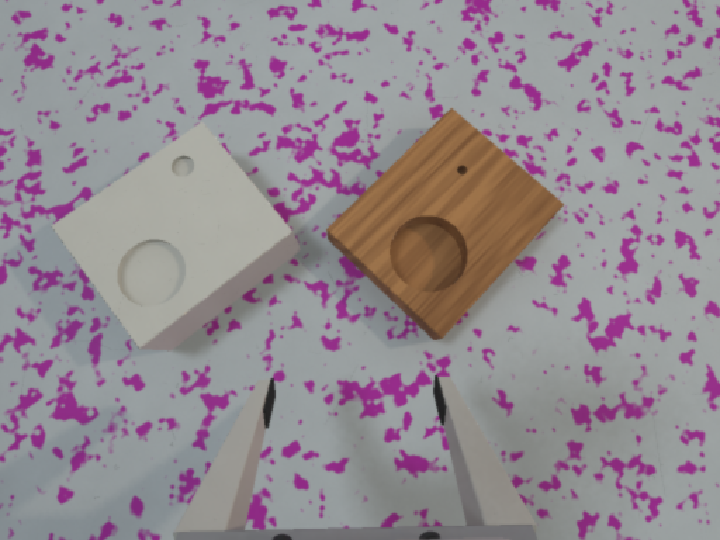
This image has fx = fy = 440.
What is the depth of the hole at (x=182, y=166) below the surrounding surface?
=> 3 mm
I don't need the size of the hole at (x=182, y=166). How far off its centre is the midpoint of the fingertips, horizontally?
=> 134 mm
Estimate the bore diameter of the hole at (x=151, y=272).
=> 32 mm
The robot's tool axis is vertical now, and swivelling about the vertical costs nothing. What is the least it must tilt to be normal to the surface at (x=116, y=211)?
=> 0°
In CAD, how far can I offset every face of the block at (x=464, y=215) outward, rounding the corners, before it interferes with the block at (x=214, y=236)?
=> 16 mm
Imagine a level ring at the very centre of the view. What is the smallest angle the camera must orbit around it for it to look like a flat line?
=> 78°
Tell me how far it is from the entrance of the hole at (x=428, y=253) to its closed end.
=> 13 mm
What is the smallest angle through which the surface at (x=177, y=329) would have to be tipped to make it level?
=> 89°
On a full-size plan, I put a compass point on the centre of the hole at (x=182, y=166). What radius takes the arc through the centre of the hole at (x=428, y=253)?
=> 130 mm
